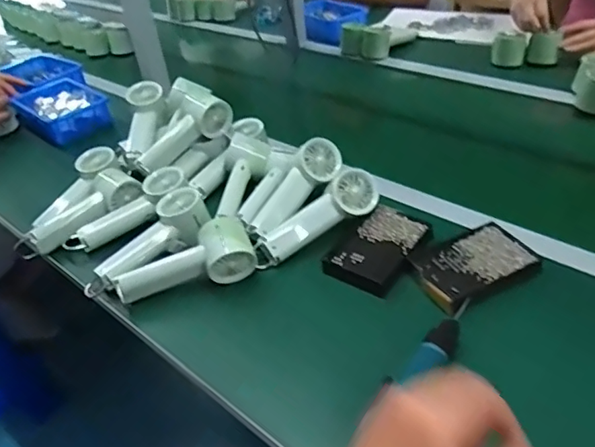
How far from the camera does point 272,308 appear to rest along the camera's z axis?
2.444 ft

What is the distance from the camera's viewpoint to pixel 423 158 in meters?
1.233

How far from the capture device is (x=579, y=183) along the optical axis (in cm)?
121.0

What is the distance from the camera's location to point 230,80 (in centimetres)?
221.5

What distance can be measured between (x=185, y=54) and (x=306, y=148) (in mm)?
1640

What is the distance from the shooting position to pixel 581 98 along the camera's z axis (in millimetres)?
971

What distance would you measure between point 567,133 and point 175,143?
888 millimetres

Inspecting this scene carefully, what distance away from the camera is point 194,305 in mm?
707

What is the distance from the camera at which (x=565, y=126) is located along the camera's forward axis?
1.204 m

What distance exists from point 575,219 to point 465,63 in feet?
1.528

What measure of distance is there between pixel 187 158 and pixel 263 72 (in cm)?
137.8

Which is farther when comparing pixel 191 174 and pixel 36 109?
pixel 36 109

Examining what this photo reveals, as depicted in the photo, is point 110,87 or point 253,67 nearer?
point 110,87

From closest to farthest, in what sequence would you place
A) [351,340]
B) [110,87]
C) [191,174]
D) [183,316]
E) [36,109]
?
[183,316], [351,340], [191,174], [36,109], [110,87]

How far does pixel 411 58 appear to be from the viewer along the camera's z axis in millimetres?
1366

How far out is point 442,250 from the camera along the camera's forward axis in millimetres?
678

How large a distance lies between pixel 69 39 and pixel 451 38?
1152 mm

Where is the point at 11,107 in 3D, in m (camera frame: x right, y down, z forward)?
(-0.648, -0.262, 1.195)

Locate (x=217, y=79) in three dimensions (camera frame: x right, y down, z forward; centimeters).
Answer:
(-33.5, -60.2, 221.6)

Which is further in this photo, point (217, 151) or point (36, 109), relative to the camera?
point (36, 109)

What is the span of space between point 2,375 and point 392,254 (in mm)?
1493

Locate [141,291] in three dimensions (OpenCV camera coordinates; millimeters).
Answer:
(-195, 85, 662)

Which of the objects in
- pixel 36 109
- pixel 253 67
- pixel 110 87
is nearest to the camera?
pixel 36 109
